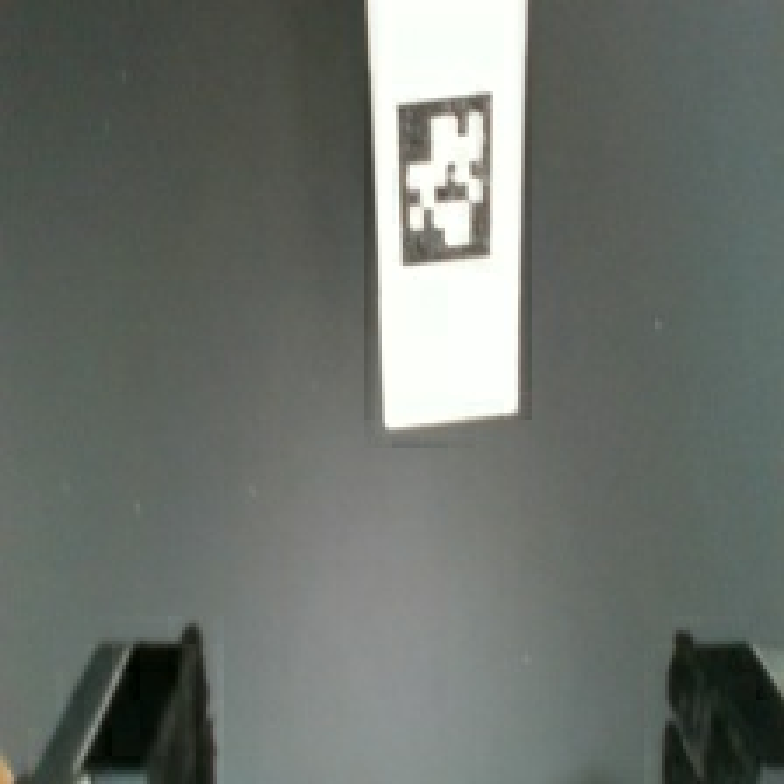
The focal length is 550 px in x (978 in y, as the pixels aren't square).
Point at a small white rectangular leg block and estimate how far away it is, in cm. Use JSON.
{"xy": [446, 78], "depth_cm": 11.1}
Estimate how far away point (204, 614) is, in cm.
17.5
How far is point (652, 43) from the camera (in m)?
0.14
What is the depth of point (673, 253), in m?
0.15
